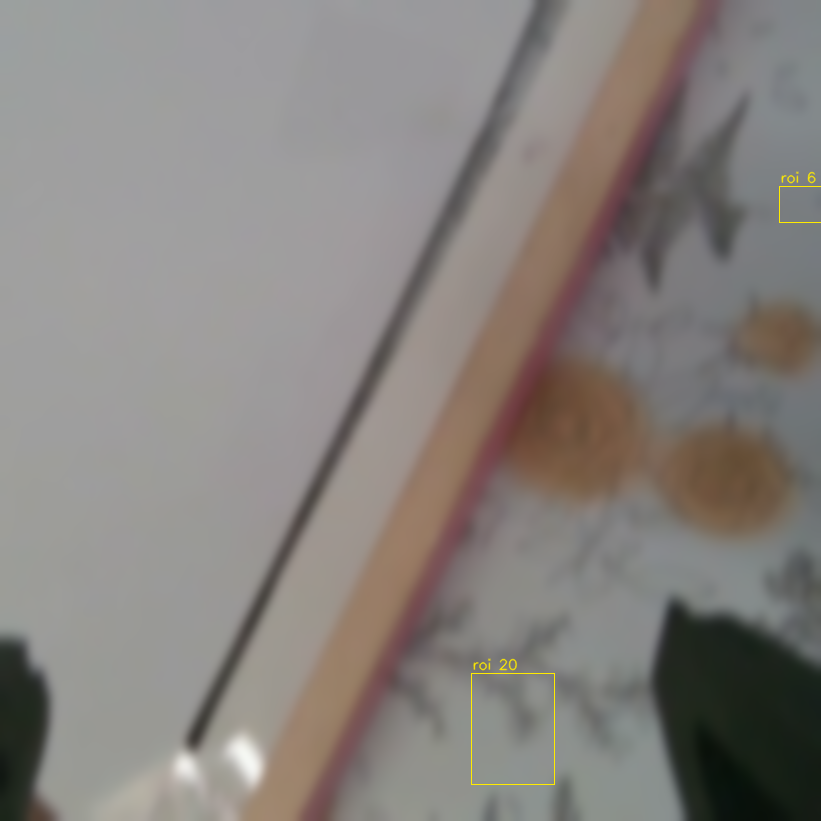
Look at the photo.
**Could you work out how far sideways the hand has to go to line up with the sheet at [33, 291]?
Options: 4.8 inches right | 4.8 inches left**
4.8 inches left

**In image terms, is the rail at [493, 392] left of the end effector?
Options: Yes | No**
No

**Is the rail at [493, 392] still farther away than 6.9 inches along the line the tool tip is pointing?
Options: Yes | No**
No

